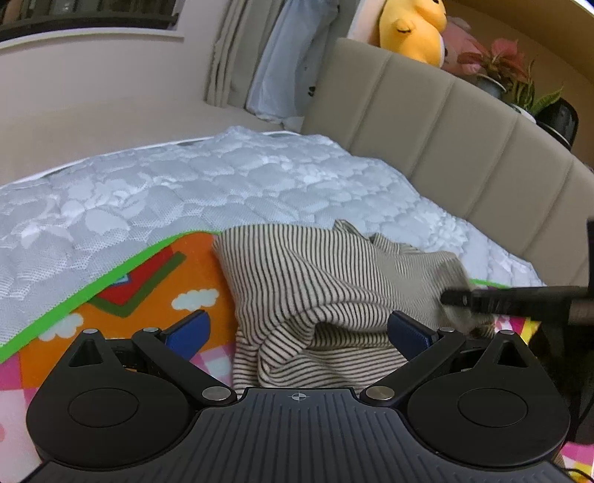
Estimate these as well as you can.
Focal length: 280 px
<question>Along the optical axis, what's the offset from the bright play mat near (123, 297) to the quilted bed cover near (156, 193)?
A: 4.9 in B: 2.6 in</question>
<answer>A</answer>
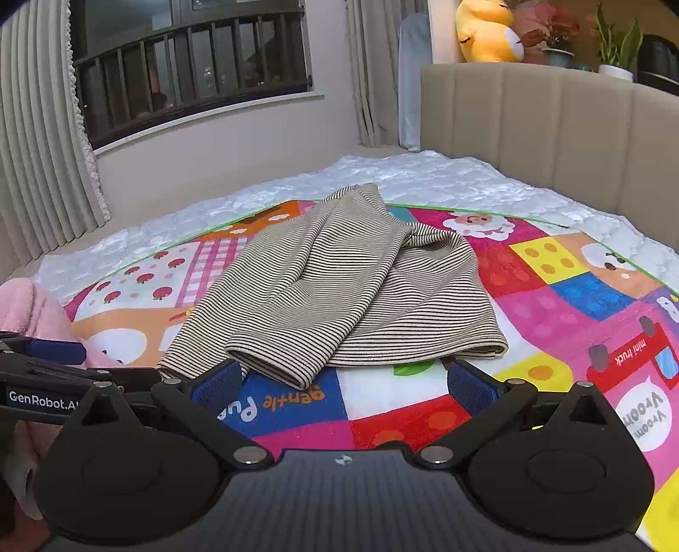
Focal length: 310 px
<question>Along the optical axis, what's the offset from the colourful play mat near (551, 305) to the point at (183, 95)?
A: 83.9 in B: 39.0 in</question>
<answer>B</answer>
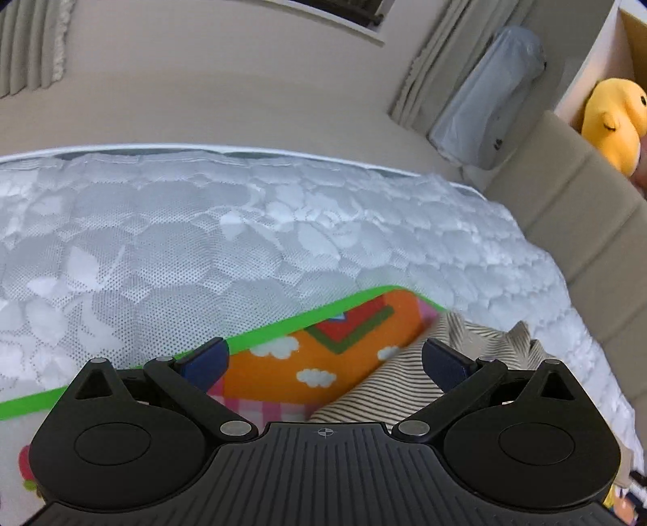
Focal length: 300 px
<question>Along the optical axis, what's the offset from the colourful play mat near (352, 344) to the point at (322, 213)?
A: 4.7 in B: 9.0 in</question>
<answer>A</answer>
